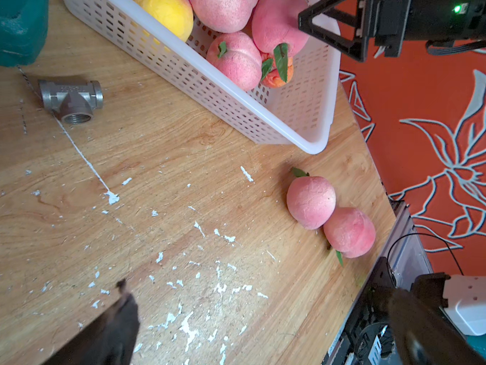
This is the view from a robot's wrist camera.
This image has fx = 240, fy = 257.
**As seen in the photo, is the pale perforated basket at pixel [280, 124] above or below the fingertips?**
Above.

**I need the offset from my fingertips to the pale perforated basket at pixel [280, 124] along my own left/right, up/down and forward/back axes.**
Right 26 mm, then up 8 mm, then forward 194 mm.

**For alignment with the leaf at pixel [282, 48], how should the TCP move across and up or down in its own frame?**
Right 33 mm, then up 77 mm.

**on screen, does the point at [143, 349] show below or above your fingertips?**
Below.

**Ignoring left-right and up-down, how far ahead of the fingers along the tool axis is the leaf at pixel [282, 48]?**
273 mm.

